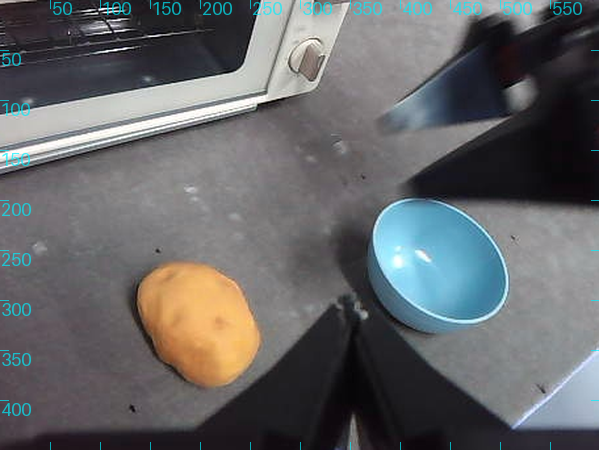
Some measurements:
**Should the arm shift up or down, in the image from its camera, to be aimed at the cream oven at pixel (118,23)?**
Up.

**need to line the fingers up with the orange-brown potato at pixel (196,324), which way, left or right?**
Left.

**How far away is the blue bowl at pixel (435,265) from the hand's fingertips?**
42.1 cm.

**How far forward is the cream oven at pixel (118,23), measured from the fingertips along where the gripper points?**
32.4 cm.

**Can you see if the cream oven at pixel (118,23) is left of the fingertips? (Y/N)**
Y.

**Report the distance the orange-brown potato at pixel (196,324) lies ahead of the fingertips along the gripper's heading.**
22.0 cm.

